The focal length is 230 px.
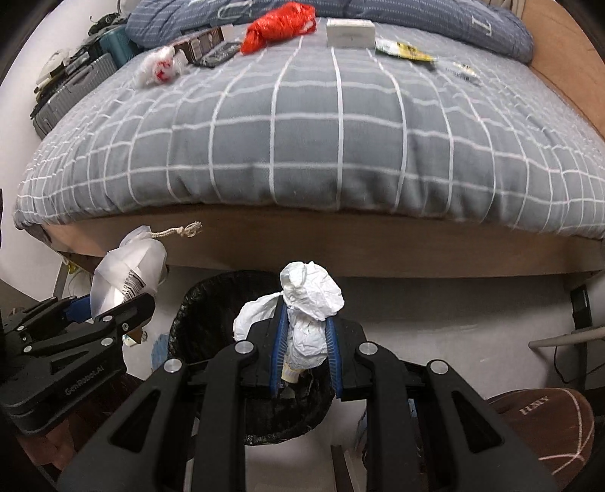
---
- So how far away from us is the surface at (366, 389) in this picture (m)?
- 0.062 meters
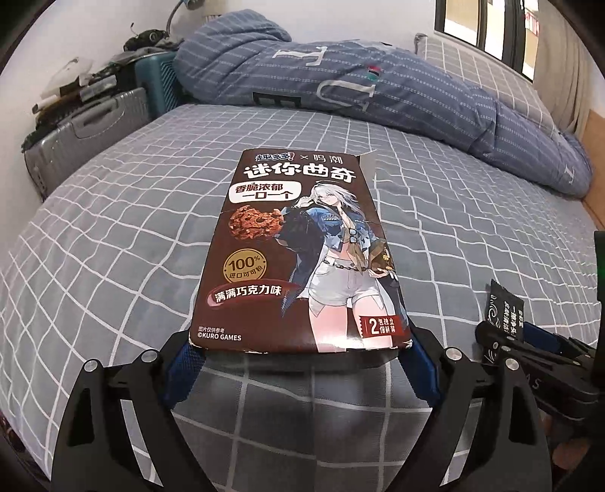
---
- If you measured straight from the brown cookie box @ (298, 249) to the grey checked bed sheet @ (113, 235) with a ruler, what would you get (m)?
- 0.224 meters
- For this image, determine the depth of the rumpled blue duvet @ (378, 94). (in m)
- 0.488 meters
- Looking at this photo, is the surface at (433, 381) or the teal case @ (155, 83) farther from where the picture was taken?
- The teal case @ (155, 83)
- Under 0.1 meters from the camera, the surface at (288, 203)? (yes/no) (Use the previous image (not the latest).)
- No
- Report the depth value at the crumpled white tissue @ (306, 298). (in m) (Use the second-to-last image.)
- 0.105 meters
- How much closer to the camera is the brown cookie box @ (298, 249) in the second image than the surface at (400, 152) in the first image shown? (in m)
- 0.045 meters
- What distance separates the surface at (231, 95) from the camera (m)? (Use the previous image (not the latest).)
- 0.159 meters
